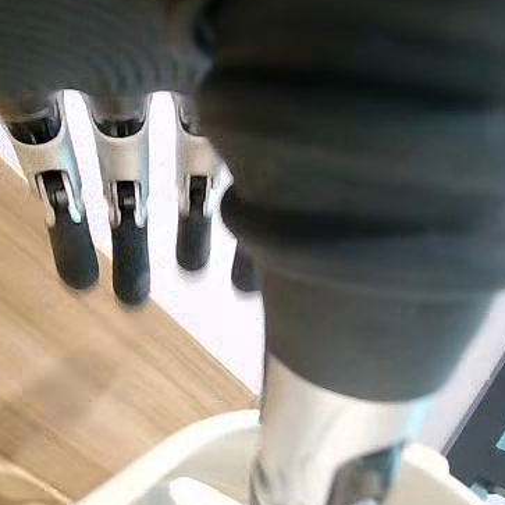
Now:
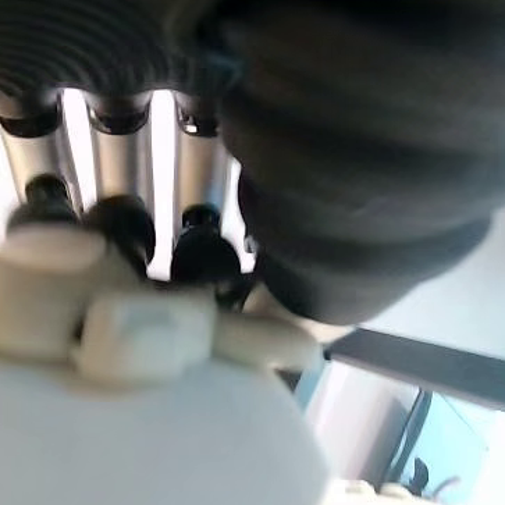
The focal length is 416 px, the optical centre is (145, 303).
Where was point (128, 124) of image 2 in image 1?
on the gripper
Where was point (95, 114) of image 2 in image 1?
on the gripper
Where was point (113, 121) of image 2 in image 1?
on the gripper
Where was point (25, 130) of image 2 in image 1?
on the gripper
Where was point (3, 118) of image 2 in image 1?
on the gripper
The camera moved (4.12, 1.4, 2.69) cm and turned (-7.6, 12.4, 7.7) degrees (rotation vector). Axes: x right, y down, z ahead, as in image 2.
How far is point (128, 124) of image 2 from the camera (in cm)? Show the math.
Same point in image 1: it moves with the camera, so can't triangulate
Depth by eye ≈ 10.1 cm
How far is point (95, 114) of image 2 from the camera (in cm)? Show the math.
Same point in image 1: it moves with the camera, so can't triangulate
Depth by eye ≈ 9.9 cm
